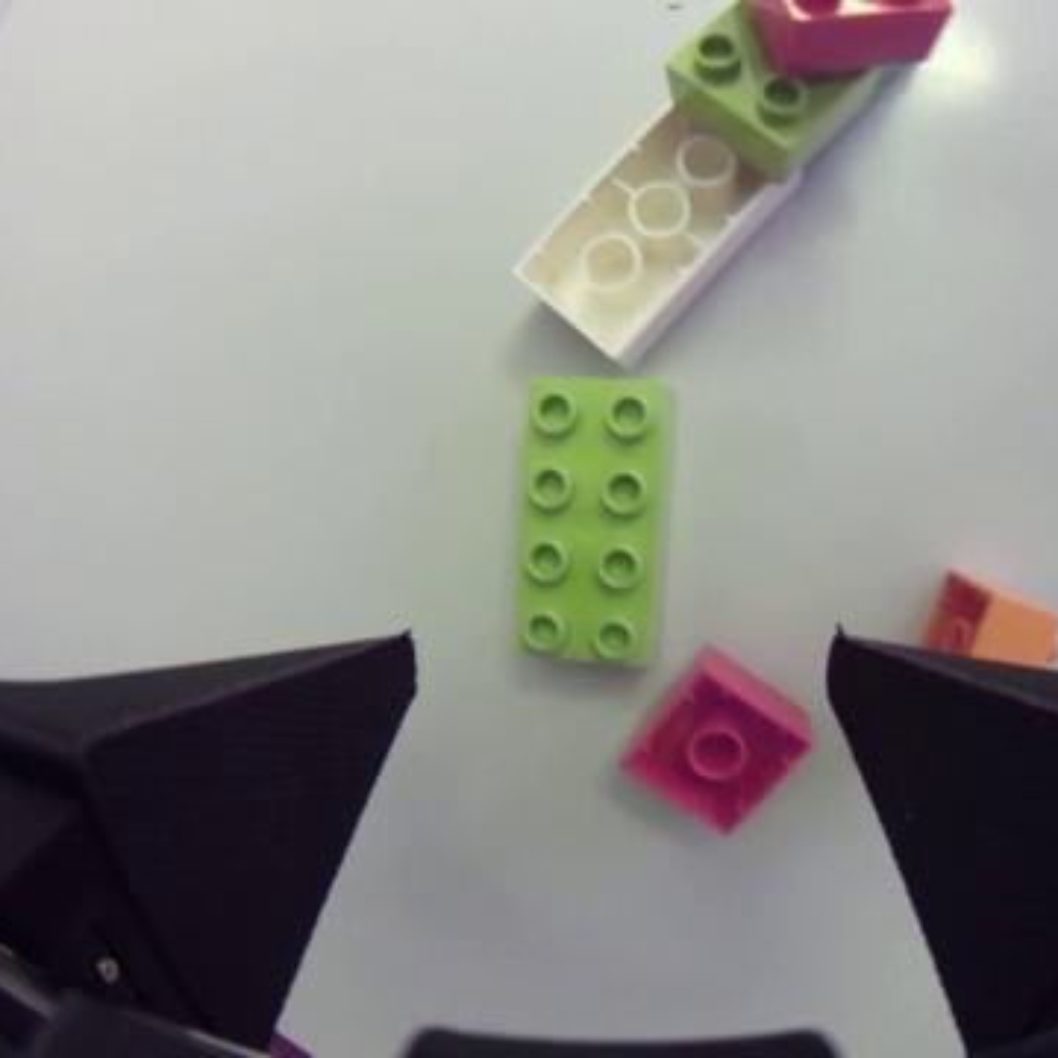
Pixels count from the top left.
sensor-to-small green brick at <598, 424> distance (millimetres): 143
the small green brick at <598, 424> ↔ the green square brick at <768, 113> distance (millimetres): 73
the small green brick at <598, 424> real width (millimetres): 30
